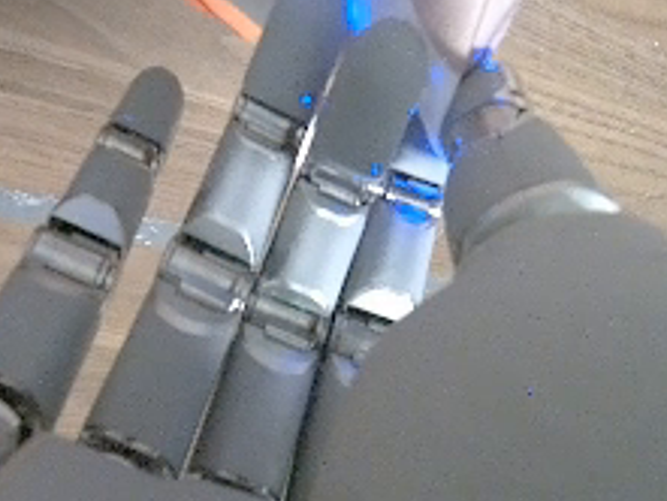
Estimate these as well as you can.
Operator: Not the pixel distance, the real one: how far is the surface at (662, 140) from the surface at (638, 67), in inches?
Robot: Estimated: 2 inches.
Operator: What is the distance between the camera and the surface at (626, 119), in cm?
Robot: The surface at (626, 119) sits about 31 centimeters away.
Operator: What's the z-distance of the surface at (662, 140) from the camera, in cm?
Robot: I'd say 33 centimeters.
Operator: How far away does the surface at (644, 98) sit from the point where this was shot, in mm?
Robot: The surface at (644, 98) sits about 304 millimeters away.
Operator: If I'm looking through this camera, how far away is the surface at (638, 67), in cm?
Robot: About 29 centimeters from the camera.
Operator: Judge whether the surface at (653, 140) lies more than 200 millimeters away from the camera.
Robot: Yep
